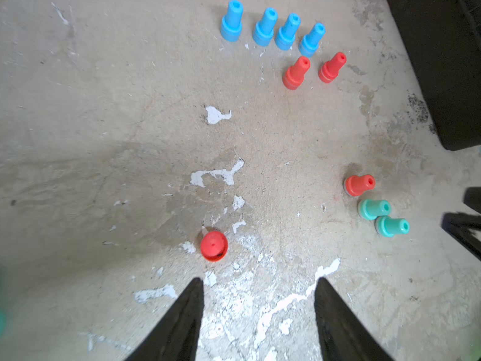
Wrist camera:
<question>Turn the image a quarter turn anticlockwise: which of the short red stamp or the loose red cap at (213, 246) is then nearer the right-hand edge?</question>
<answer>the loose red cap</answer>
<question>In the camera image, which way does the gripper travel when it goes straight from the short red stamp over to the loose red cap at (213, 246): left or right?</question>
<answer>left</answer>
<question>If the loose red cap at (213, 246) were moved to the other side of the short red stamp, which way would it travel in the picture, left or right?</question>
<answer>right</answer>
